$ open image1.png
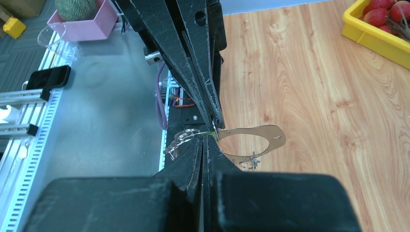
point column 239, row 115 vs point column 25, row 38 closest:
Point column 239, row 115
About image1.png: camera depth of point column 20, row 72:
1946 mm
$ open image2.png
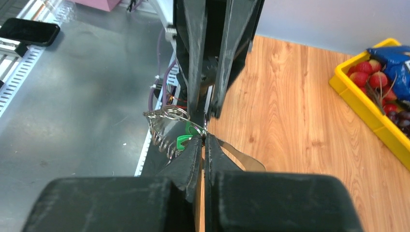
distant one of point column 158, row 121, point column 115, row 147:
Point column 115, row 147
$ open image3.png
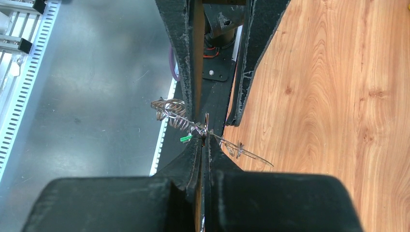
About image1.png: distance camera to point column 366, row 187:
383 mm
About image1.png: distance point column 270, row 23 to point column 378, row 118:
352 mm
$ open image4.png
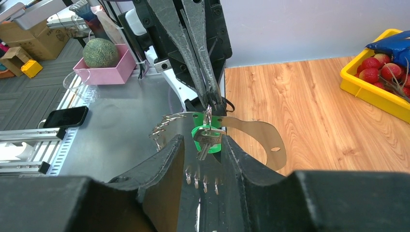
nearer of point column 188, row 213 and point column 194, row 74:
Point column 194, row 74
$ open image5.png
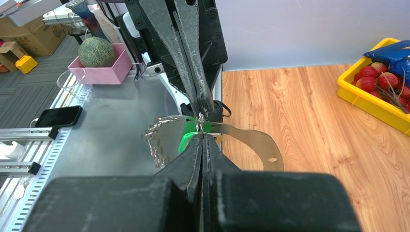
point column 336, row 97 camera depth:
576 mm
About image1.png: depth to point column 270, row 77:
513 mm
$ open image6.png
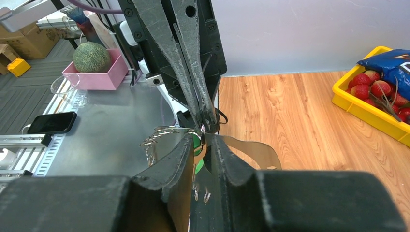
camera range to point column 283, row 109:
596 mm
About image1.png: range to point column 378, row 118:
427 mm
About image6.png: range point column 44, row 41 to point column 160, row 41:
3020 mm
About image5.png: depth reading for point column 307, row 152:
498 mm
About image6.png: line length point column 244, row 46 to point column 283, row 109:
235 mm
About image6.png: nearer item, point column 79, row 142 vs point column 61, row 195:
Point column 61, row 195
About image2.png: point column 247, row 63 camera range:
599 mm
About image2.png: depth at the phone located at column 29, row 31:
559 mm
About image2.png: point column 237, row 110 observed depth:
535 mm
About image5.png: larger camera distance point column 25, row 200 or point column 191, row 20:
Point column 25, row 200
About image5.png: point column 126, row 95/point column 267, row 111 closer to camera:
Point column 267, row 111
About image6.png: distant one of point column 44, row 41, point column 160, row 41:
Point column 44, row 41
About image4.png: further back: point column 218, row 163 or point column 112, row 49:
Point column 112, row 49
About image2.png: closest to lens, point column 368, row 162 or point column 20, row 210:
Point column 20, row 210
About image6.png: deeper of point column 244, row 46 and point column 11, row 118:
Point column 11, row 118
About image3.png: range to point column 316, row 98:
418 mm
